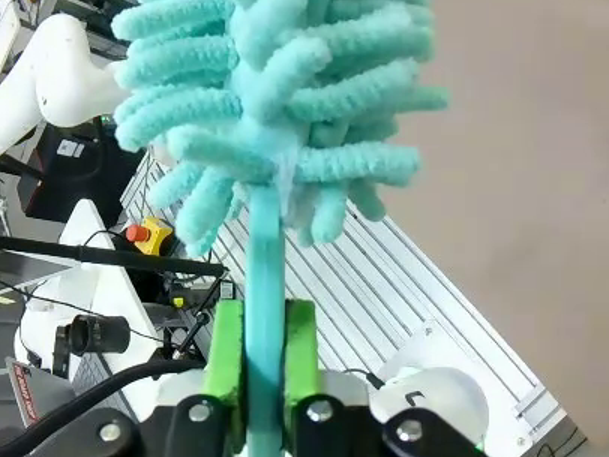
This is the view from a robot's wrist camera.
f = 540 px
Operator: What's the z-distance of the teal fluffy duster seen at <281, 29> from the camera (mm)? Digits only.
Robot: 101
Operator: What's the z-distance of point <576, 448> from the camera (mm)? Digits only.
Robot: 1217
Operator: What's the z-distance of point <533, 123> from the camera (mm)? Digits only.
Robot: 571
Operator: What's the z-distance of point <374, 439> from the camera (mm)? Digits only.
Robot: 101
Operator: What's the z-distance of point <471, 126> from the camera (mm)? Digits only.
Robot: 621
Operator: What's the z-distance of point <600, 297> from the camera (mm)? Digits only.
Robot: 502
